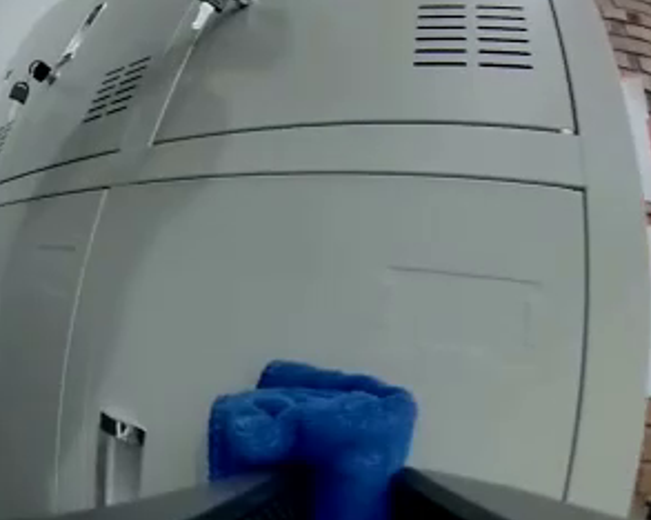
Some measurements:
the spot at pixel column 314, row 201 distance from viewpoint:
17 centimetres.
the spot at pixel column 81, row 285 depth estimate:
21 centimetres.
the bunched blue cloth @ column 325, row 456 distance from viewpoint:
9 centimetres.
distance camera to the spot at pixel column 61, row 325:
21 centimetres.
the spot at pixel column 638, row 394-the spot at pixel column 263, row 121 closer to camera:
The spot at pixel column 638, row 394.
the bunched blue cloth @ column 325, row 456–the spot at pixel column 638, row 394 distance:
13 centimetres.
